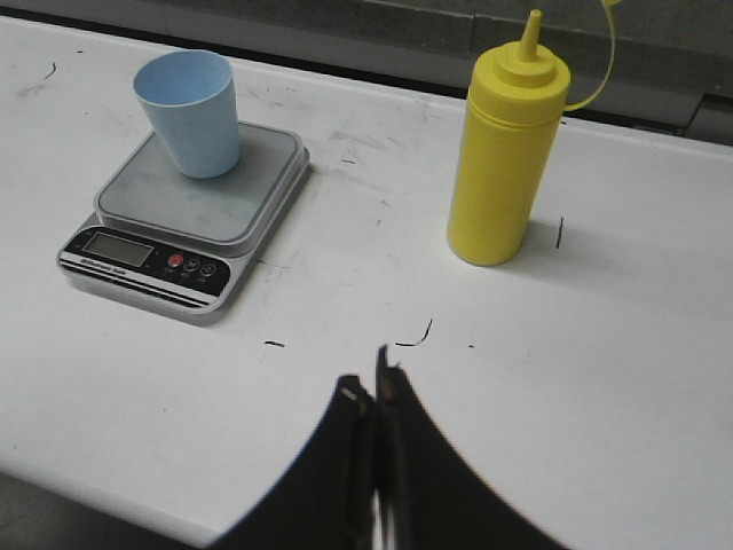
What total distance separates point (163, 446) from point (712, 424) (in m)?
0.369

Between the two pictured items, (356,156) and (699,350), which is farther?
(356,156)

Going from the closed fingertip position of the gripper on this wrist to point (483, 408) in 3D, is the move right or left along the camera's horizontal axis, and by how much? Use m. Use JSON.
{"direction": "right", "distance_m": 0.081}

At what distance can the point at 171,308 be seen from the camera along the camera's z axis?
42.8 cm

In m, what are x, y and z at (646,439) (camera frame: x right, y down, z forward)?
(0.188, 0.118, 0.377)

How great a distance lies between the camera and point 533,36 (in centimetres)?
34.4

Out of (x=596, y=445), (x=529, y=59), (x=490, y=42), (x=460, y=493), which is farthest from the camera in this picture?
(x=490, y=42)

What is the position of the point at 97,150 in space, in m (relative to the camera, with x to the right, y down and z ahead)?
(-0.266, -0.111, 0.569)

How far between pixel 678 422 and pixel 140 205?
0.434 metres

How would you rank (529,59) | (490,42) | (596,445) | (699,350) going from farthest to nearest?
1. (490,42)
2. (699,350)
3. (596,445)
4. (529,59)

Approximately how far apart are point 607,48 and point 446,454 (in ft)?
1.749

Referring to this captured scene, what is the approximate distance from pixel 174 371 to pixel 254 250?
113 millimetres

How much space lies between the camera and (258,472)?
366 mm

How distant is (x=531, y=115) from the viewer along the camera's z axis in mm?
350

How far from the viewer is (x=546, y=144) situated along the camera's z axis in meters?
0.375

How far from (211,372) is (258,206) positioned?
139 millimetres

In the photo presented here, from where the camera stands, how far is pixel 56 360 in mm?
418

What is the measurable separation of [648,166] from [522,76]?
0.267 m

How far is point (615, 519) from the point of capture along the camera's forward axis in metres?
0.346

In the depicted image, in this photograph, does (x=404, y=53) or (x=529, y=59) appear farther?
(x=404, y=53)

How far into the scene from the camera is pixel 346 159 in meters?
0.555

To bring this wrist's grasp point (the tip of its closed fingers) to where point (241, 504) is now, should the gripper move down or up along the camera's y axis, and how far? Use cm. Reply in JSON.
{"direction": "down", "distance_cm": 11.9}

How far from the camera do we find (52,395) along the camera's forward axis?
40.0 cm

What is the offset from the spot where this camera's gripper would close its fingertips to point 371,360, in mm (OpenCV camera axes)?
(3, 41, 300)

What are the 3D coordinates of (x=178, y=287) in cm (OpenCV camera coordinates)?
(-14.2, 1.9, 43.4)

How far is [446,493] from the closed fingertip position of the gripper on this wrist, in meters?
0.046

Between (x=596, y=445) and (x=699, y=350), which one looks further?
(x=699, y=350)
